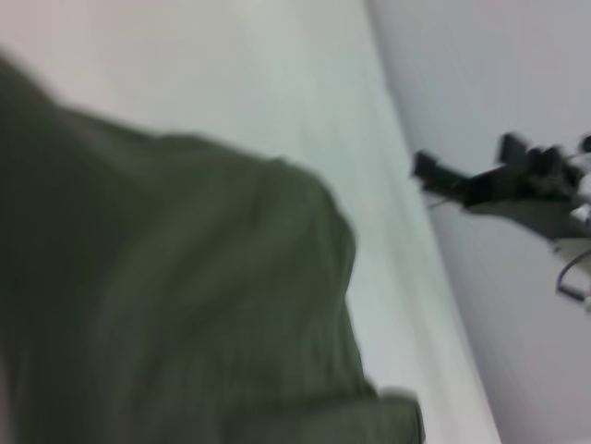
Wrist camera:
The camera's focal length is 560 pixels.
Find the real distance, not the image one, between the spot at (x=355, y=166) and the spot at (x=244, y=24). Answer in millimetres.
219
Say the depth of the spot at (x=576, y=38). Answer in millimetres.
823
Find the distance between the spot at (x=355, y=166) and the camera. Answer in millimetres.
639
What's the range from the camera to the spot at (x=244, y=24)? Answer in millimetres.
483
